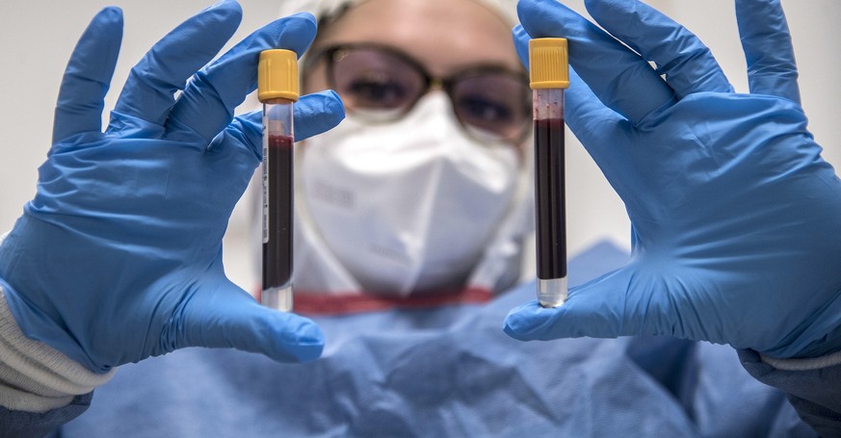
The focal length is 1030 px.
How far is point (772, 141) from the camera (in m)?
0.399
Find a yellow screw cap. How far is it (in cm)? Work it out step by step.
Position in the image: (277, 75)
Opposite edges: (275, 98), (278, 49)
Size in the image = sqrt((278 - 275)^2 + (98 - 49)^2) = 49 px
Physical size: about 1.9 cm
Depth = focal length * physical size / size in the image = 1030 * 1.9 / 49 = 39.9 cm
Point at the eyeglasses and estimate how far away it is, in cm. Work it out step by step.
Position in the image: (408, 81)
Opposite edges: (304, 64), (530, 112)
Size in the image = sqrt((530 - 304)^2 + (112 - 64)^2) = 231 px
Physical size: about 13.7 cm
Depth = focal length * physical size / size in the image = 1030 * 13.7 / 231 = 61.1 cm
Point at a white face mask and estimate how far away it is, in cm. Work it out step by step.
Position in the image: (406, 197)
Opposite edges: (298, 197), (512, 197)
Size in the image = 512 - 298 = 214 px
Physical size: about 12.4 cm
Depth = focal length * physical size / size in the image = 1030 * 12.4 / 214 = 59.7 cm
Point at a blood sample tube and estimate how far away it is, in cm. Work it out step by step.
Position in the image: (550, 167)
Opposite edges: (548, 38), (552, 305)
Size in the image = sqrt((552 - 548)^2 + (305 - 38)^2) = 267 px
Physical size: about 10.4 cm
Depth = focal length * physical size / size in the image = 1030 * 10.4 / 267 = 40.1 cm
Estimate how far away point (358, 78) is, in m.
0.612
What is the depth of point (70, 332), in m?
0.406
